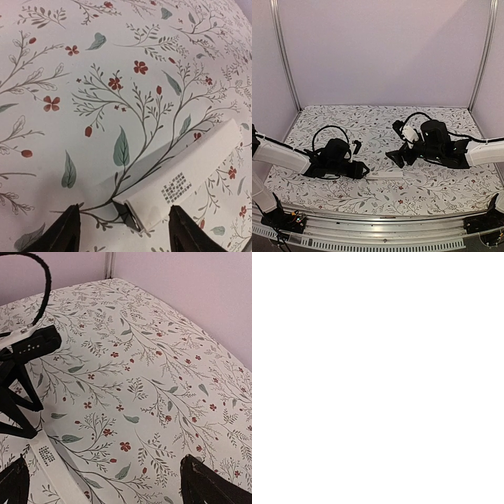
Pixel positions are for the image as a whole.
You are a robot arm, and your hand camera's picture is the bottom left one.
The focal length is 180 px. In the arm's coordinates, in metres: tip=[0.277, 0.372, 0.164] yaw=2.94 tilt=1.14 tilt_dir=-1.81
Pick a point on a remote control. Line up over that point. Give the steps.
Remote control: pixel (51, 462)
Spot straight below the gripper: (95, 488)
Gap right in the image: about -0.058 m
Gap up in the image: about 0.029 m
Image right, in the arm's axes = (cos(yaw), sin(yaw)) = (cos(2.94), sin(2.94)) = (-0.980, 0.200)
Image up, in the arm's axes = (-sin(yaw), cos(yaw)) = (-0.200, -0.980)
Move = gap right * image right + gap up * image up = -0.058 * (-0.980, 0.200) + 0.029 * (-0.200, -0.980) = (0.051, -0.040) m
New position = tip + move = (0.277, 0.372) + (0.051, -0.040) = (0.328, 0.332) m
Distance to move = sqrt(0.051^2 + (-0.040)^2) = 0.065 m
Lined up before the move (within 0.02 m)? 0.065 >= 0.02, so no
